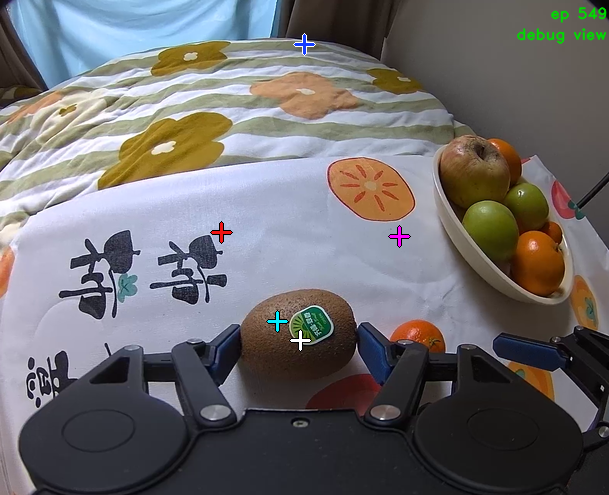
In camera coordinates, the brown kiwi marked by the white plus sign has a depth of 12.6 cm.
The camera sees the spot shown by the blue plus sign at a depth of 89.8 cm.
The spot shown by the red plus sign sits 20.3 cm from the camera.
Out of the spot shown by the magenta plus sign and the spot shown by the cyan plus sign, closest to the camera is the spot shown by the cyan plus sign.
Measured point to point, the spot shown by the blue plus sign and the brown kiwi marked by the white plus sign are 112.7 cm apart.
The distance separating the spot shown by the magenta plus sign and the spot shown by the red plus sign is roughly 14.0 cm.
